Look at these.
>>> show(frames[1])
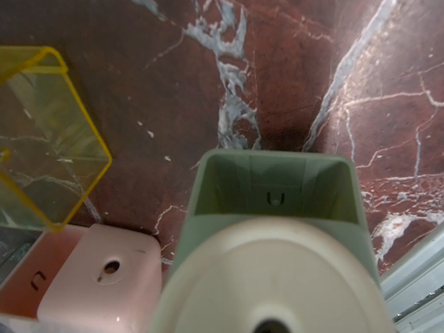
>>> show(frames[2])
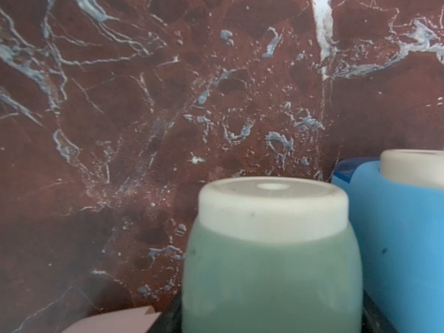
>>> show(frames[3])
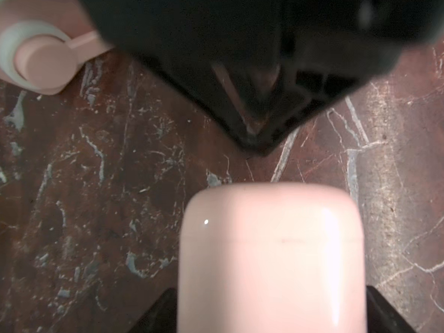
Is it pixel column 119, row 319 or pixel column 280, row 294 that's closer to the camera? Pixel column 280, row 294
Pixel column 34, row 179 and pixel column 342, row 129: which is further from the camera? Pixel column 34, row 179
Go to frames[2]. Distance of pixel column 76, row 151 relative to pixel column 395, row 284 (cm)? 16.4 centimeters
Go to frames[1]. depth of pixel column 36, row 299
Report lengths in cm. 16.9 centimeters
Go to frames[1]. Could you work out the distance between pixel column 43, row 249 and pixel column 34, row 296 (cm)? 2.9 centimeters
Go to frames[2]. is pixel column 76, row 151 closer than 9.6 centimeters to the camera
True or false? False
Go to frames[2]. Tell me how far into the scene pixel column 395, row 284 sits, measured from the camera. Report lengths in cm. 7.6 centimeters
